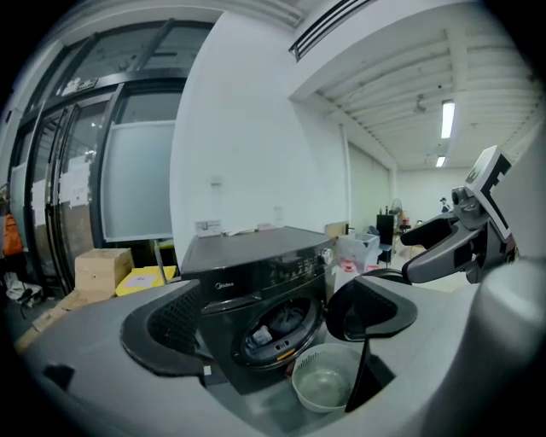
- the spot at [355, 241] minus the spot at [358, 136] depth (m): -0.68
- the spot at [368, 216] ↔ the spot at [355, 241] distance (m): 1.79
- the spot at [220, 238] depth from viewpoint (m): 0.60
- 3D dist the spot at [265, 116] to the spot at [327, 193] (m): 1.25
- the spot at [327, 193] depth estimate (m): 1.75
